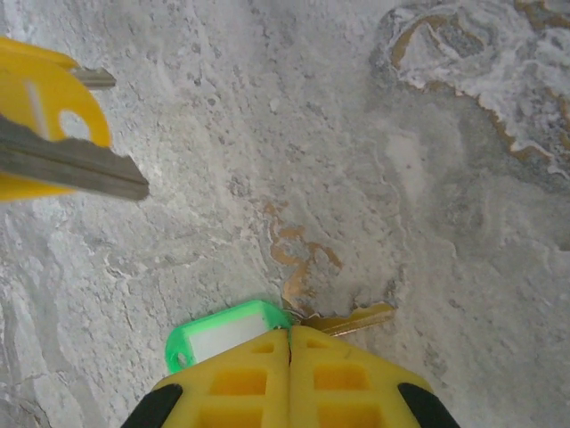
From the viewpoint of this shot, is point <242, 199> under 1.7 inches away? nope
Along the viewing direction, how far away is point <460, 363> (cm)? ~9 centimetres
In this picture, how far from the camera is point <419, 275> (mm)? ~88 millimetres
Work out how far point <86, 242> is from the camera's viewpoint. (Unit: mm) ~129 millimetres
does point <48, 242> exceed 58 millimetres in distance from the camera yep
